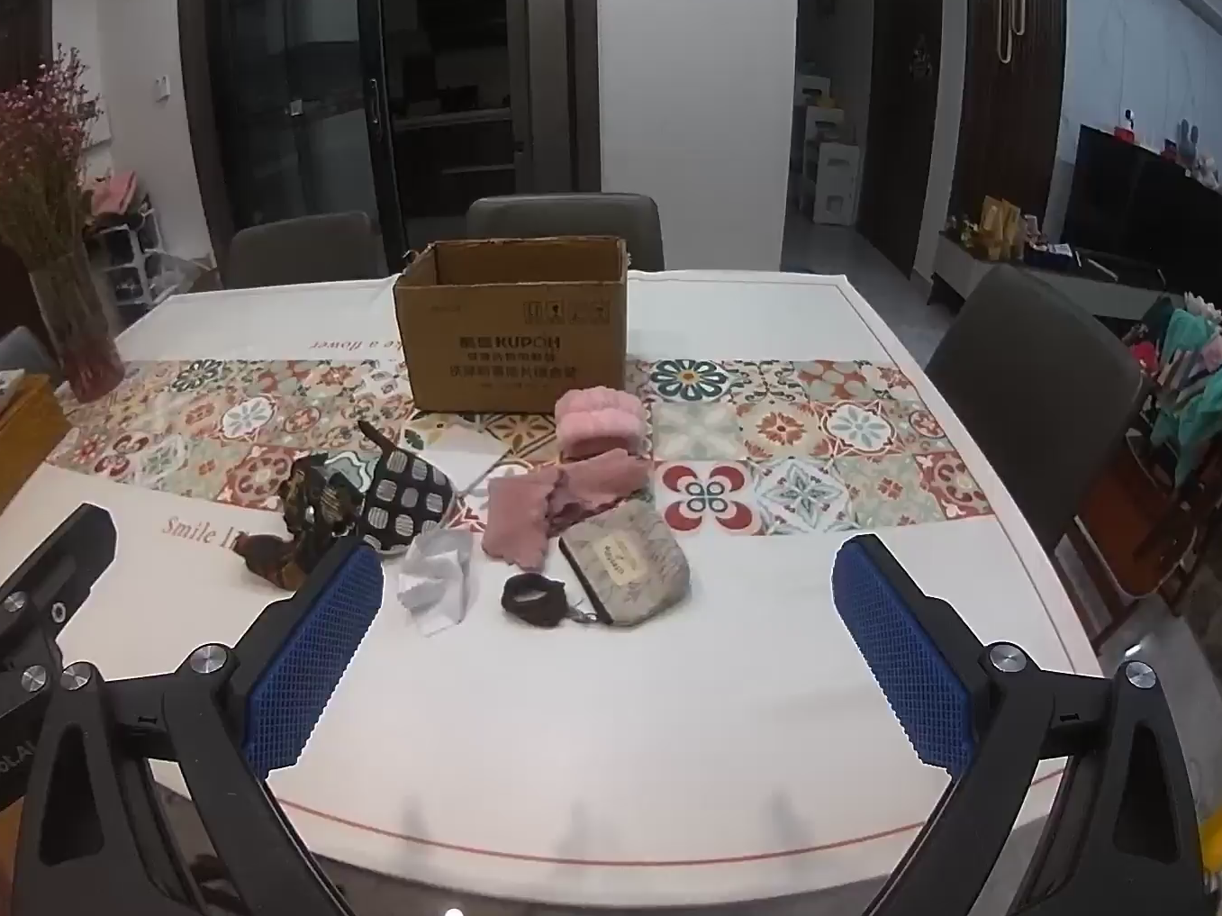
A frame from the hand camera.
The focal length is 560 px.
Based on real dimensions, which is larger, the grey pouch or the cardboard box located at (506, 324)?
the cardboard box

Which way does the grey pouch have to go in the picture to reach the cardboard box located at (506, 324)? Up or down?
up

